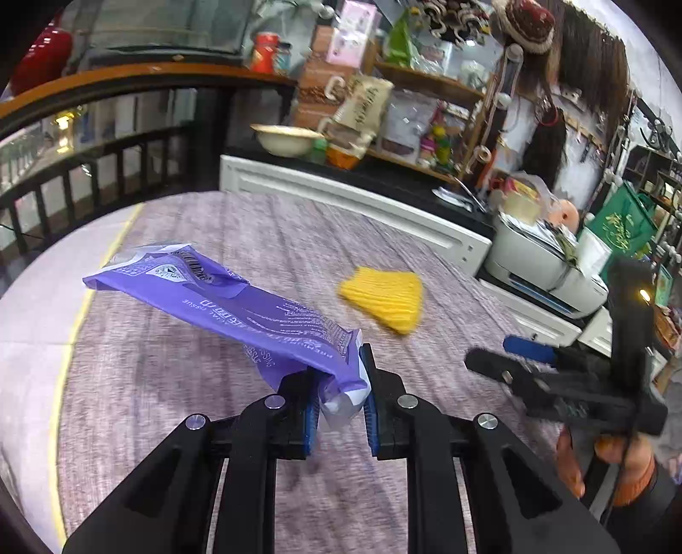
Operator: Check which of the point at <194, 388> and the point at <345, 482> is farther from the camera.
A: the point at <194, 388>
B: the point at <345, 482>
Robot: A
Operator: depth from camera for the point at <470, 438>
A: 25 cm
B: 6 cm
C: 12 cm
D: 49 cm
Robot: B
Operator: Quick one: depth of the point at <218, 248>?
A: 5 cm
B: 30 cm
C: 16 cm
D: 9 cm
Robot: B
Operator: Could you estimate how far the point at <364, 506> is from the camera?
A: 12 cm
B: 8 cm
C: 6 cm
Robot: A
